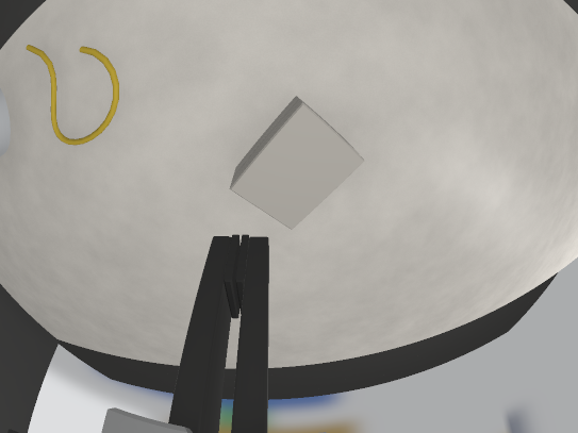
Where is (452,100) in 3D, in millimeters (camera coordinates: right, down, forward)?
(129, -88, 140)

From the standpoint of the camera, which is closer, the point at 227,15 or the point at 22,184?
the point at 227,15

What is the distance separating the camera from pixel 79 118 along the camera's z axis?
0.12 m

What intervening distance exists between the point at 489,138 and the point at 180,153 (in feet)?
0.86

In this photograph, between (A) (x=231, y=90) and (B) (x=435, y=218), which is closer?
(A) (x=231, y=90)

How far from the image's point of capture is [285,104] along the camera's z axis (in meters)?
0.14

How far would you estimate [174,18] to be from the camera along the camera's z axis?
0.10m

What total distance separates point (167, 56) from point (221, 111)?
0.05 meters

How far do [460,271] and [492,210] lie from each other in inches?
3.99

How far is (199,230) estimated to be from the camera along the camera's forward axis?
0.19m

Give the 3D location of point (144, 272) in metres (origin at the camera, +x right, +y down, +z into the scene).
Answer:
(-0.158, 0.063, 0.224)

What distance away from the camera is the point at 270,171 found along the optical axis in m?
0.13

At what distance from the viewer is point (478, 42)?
0.357 feet

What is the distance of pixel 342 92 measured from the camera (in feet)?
0.45

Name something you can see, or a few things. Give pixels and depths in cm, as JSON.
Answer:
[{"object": "block", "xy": [294, 165], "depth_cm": 13.1}]

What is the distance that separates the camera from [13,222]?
0.551 ft

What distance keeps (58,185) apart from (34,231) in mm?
118
